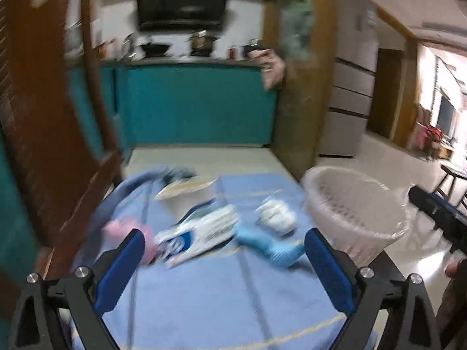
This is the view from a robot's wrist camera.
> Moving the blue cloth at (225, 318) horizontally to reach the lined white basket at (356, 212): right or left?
right
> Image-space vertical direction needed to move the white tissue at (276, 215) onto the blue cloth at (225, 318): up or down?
down
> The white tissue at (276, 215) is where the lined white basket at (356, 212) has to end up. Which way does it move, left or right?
left
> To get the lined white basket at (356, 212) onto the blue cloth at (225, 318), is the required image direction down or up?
down
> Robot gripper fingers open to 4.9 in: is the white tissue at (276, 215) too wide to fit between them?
No.
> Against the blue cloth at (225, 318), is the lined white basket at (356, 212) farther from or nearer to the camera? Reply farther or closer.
farther
